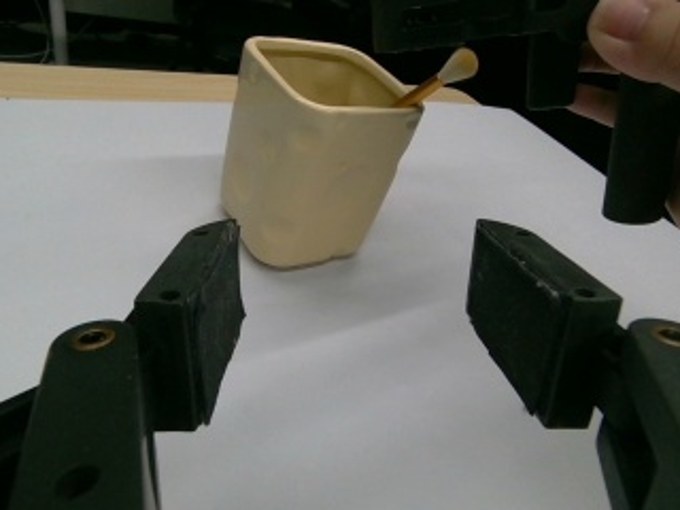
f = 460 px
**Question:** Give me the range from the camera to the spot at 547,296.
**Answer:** In this image, the depth of the spot at 547,296 is roughly 7.9 cm.

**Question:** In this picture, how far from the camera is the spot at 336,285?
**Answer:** Seen from the camera, the spot at 336,285 lies at a depth of 28.8 cm.

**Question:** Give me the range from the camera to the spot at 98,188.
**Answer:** The spot at 98,188 sits 29.0 cm from the camera.

